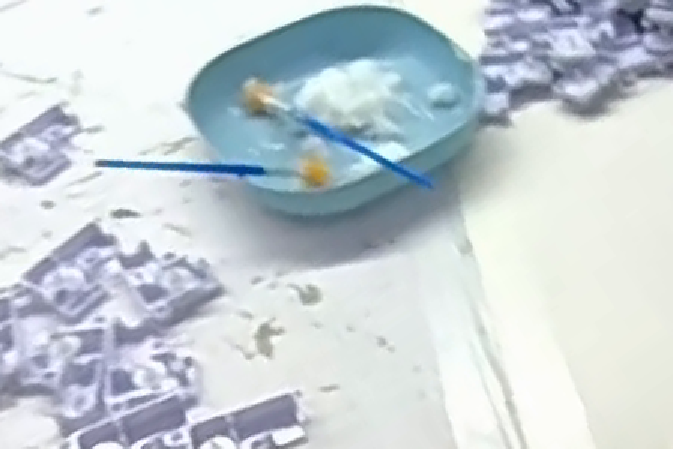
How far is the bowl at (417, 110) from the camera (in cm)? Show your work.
Endpoints: (220, 160), (456, 42)
Physical size ≈ 14.2 cm
Size in the image = √((456 − 220)² + (160 − 42)²) = 264 px
Focal length ≈ 1110 px
Depth = focal length × physical size / size in the image = 1110 × 14.2 / 264 = 59.7 cm
